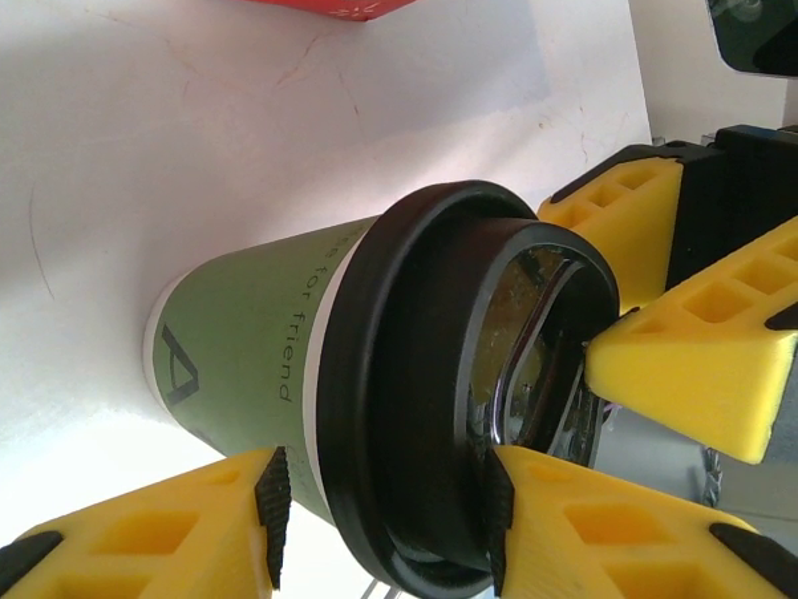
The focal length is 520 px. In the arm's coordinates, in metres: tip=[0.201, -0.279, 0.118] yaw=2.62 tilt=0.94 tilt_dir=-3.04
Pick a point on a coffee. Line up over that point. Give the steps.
Coffee: at (240, 359)
Going straight down, the gripper lands at: (382, 473)
Gap right in the image ≈ -0.005 m
Gap up in the image ≈ 0.019 m
Image right, in the arm's axes = (cos(yaw), sin(yaw)) = (cos(2.62), sin(2.62)) = (-0.867, 0.498)
Image up, in the arm's axes = (-sin(yaw), cos(yaw)) = (-0.498, -0.867)
Move = gap right * image right + gap up * image up = -0.005 * (-0.867, 0.498) + 0.019 * (-0.498, -0.867) = (-0.005, -0.019) m
New position = tip + move = (0.201, -0.279) + (-0.005, -0.019) = (0.196, -0.298) m
Distance to move = sqrt((-0.005)^2 + (-0.019)^2) = 0.01965 m
Lined up before moving (within 0.02 m)? 0.01965 < 0.02, so yes
